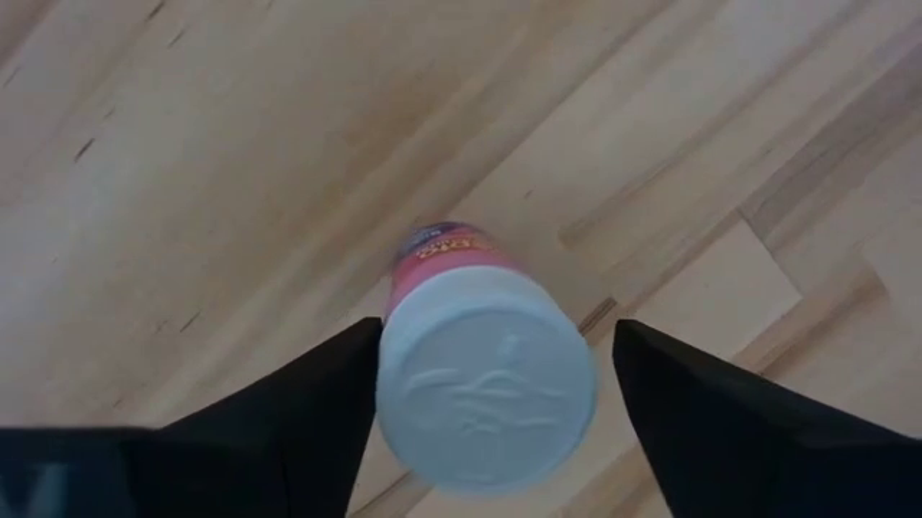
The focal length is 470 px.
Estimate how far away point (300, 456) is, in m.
0.06
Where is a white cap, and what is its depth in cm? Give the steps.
Position in the image: (486, 384)
Edges: (378, 380), (594, 380)
Span in the image = 594 - 378 = 216 px
Real span ~ 3.5 cm
Distance from the camera = focal length * real span / span in the image = 470 * 3.5 / 216 = 7.6 cm
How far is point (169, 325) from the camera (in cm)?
14.8
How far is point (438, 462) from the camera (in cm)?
7.7
